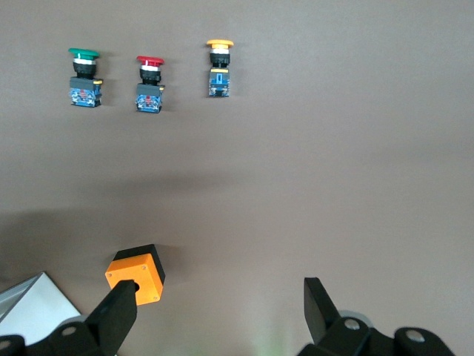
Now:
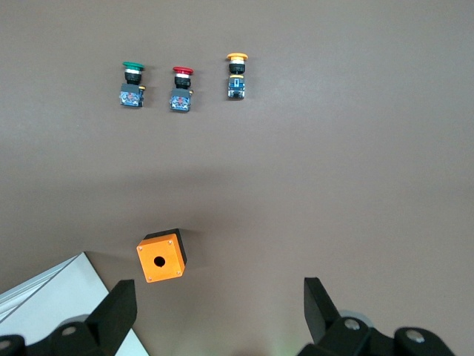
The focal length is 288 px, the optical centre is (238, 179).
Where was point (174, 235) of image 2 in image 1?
[149, 255]
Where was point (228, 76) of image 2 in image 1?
[209, 67]
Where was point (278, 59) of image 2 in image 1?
[272, 46]
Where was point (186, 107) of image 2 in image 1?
[156, 108]
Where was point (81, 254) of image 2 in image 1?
[42, 274]
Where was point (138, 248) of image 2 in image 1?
[107, 273]
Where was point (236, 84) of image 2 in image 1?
[219, 81]
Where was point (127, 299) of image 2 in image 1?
on the gripper
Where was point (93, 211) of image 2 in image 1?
[51, 227]
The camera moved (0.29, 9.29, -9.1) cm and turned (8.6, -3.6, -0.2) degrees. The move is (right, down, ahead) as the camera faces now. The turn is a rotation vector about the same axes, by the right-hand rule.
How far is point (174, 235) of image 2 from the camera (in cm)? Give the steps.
In image 1: (149, 255)
Lens distortion: small
Without the rotation = (149, 255) rotated by (-8.6, 3.6, 0.2) degrees = (164, 301)
Parallax in y = 301 - 235 = 66 px
Pixels from centre = 301 - 179 = 122 px
Depth = (focal length · move down - pixels from centre · move ahead) / parallax = (288 · 9.29 - 122 · (-9.1)) / 66 = (2675.52 - (-1110.2)) / 66 = 3785.72 / 66 = 57.4 cm
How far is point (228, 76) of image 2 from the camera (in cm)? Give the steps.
In image 1: (209, 67)
Lens distortion: small
Without the rotation = (209, 67) rotated by (-8.6, 3.6, 0.2) degrees = (228, 115)
Parallax in y = 115 - 76 = 39 px
Pixels from centre = 115 - 179 = -64 px
Depth = (focal length · move down - pixels from centre · move ahead) / parallax = (288 · 9.29 - (-64) · (-9.1)) / 39 = (2675.52 - 582.4) / 39 = 2093.12 / 39 = 53.7 cm
